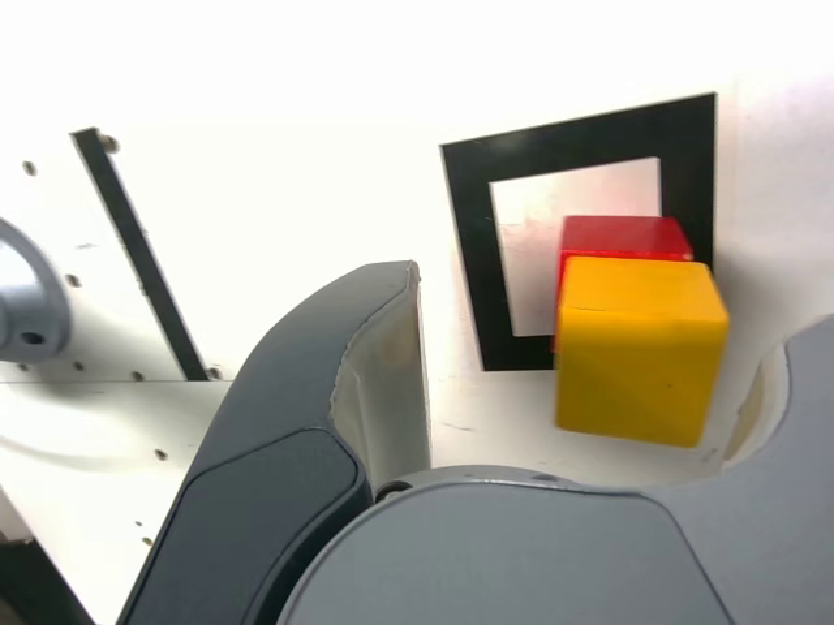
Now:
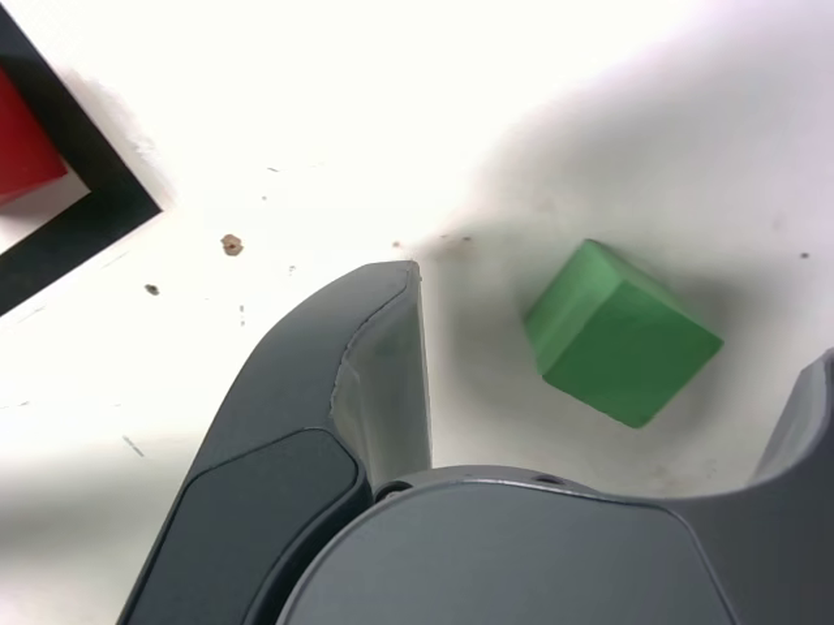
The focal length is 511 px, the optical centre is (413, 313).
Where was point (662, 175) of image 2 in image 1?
out of view
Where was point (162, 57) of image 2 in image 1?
[815, 275]
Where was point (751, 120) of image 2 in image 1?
out of view
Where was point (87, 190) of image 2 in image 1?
hidden
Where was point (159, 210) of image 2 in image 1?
hidden
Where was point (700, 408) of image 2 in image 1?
out of view
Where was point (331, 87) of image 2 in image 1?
out of view
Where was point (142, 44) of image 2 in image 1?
[806, 260]
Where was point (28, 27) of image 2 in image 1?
[719, 214]
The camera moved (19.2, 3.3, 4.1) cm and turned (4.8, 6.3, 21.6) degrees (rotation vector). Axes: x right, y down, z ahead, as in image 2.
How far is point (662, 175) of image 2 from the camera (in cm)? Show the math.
Match in image 1: out of view, so can't triangulate
Depth ~ 16.8 cm
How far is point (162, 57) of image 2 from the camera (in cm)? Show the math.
Match in image 1: (815, 275)
Lens distortion: small
With the camera's turn undone = (815, 275) rotated by (-4.8, -6.3, -21.6) degrees = (698, 195)
Disparity in x = 698 - 162 = 536 px
Pixels from centre = 698 - 413 = 285 px
Depth = (focal length * move right - pixels from centre * move ahead) / disparity = (511 * 19.2 - 285 * 4.1) / 536 = (9811.2 - 1168.5) / 536 = 8642.7 / 536 = 16.1 cm
